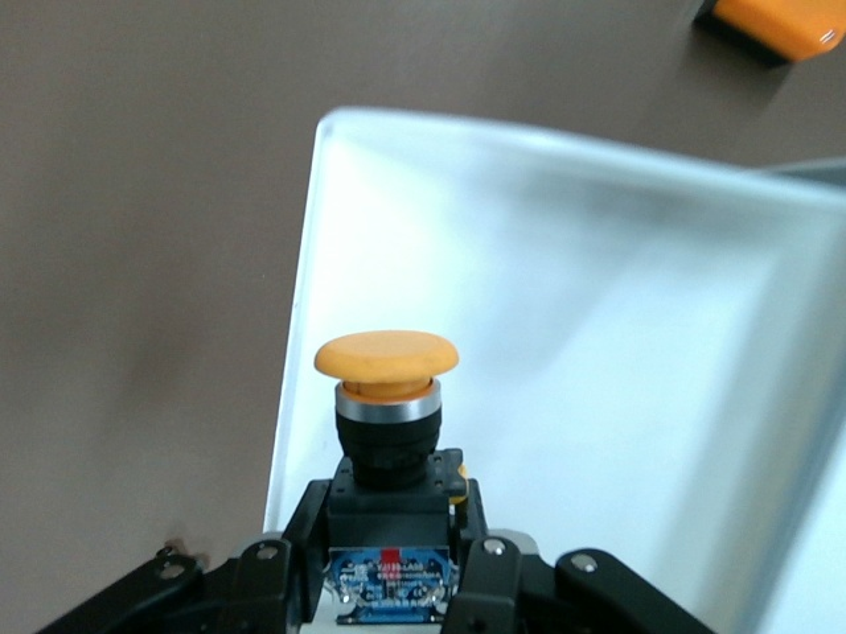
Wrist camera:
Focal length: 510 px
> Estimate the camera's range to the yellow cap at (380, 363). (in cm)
Approximately 13.5 centimeters.
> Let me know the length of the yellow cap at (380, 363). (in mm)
I make the yellow cap at (380, 363) about 38 millimeters.
